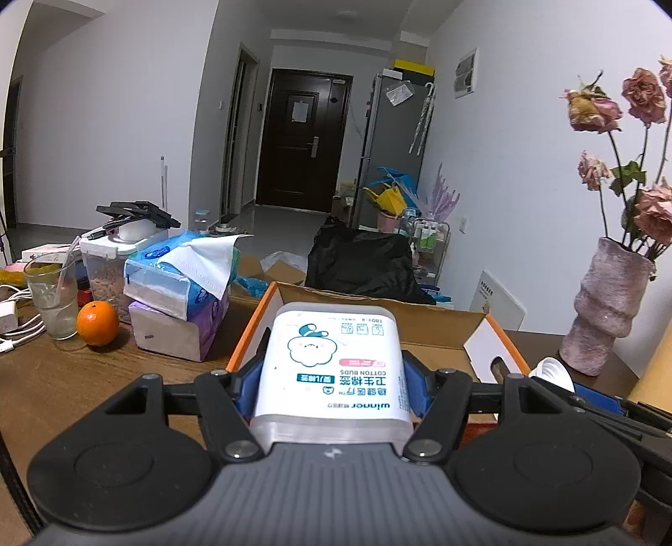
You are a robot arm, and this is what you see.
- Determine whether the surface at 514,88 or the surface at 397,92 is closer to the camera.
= surface at 514,88
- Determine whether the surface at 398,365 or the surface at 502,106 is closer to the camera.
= surface at 398,365
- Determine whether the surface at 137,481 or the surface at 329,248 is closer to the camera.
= surface at 137,481
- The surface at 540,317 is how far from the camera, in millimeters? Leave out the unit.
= 940
